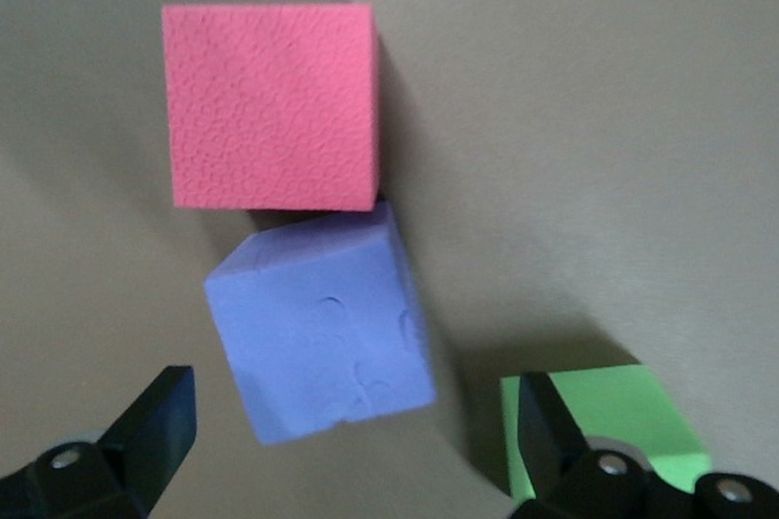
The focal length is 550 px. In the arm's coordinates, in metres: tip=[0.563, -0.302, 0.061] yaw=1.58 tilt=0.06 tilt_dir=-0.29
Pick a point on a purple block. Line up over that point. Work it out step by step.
Purple block: pixel (317, 314)
Where the gripper would land: (357, 397)
Gap right in the picture ~ -0.010 m
Gap up in the picture ~ 0.026 m
Picture right, in the arm's axes = (cos(yaw), sin(yaw)) = (cos(1.58), sin(1.58)) = (-0.009, 1.000)
Picture up, in the arm's axes = (-sin(yaw), cos(yaw)) = (-1.000, -0.009)
Move = gap right * picture right + gap up * picture up = -0.010 * (-0.009, 1.000) + 0.026 * (-1.000, -0.009) = (-0.026, -0.010) m
Target = tip + move = (0.563, -0.302) + (-0.026, -0.010) = (0.537, -0.312) m
Length of the move = sqrt((-0.026)**2 + (-0.010)**2) = 0.028 m
Lined up before the move (within 0.02 m)? 0.028 >= 0.02, so no
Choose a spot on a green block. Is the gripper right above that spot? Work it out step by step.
Green block: pixel (617, 403)
Where the gripper would land: (357, 397)
Gap right in the picture ~ 0.095 m
Gap up in the picture ~ -0.028 m
Picture right, in the arm's axes = (cos(yaw), sin(yaw)) = (cos(1.58), sin(1.58)) = (-0.009, 1.000)
Picture up, in the arm's axes = (-sin(yaw), cos(yaw)) = (-1.000, -0.009)
Move = gap right * picture right + gap up * picture up = 0.095 * (-0.009, 1.000) + (-0.028) * (-1.000, -0.009) = (0.027, 0.095) m
Target = tip + move = (0.563, -0.302) + (0.027, 0.095) = (0.590, -0.207) m
Length of the move = sqrt(0.027**2 + 0.095**2) = 0.099 m
Lined up (within 0.02 m)? 0.099 >= 0.02, so no
